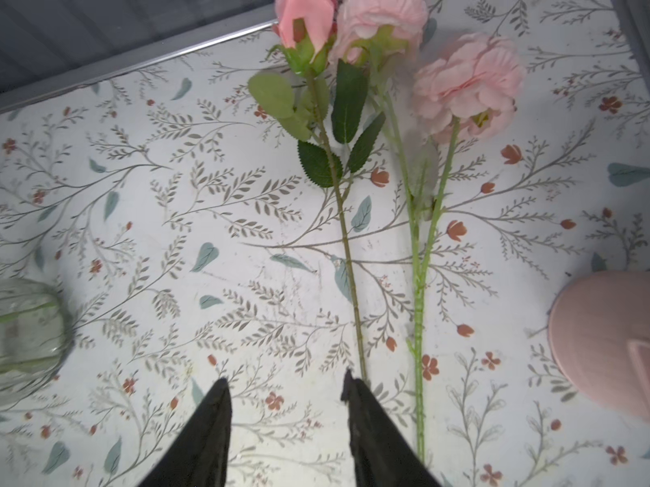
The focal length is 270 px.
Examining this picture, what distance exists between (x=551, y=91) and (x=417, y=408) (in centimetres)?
26.7

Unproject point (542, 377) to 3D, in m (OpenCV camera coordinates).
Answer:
(0.159, 0.093, 0.226)

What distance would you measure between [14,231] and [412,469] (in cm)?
40.8

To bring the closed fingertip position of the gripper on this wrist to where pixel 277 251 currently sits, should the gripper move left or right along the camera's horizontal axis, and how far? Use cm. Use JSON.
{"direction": "left", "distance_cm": 3.3}

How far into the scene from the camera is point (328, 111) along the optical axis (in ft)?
0.84

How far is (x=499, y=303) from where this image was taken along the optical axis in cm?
23.3

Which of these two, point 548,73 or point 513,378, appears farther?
point 548,73

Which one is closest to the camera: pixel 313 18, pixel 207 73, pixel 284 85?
pixel 313 18

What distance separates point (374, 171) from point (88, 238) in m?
0.29

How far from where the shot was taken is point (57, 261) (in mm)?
250

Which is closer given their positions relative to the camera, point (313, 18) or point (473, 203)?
point (313, 18)

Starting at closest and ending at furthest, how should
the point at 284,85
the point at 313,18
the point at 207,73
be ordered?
the point at 313,18, the point at 284,85, the point at 207,73

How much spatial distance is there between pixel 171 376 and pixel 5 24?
361 mm

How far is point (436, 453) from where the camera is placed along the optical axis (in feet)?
0.73

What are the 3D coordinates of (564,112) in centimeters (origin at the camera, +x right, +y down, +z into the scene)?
(19.5, -10.1, 25.0)

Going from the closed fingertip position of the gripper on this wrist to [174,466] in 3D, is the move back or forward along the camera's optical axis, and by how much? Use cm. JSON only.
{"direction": "back", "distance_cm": 3.8}

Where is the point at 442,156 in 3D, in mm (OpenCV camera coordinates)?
(99, -70, 248)

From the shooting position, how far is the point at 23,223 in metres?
0.26

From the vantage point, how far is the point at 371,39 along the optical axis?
208 millimetres

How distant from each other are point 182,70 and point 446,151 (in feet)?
0.89

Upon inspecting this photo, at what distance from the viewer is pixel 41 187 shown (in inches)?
10.25

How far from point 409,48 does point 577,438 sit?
0.29 meters

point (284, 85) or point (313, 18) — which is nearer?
point (313, 18)

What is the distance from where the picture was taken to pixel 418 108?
22.4cm

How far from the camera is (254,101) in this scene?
0.26 meters

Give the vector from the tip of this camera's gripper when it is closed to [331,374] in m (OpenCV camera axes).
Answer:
(0.015, 0.052, 0.135)

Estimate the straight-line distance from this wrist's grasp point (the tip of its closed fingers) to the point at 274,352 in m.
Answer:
0.15
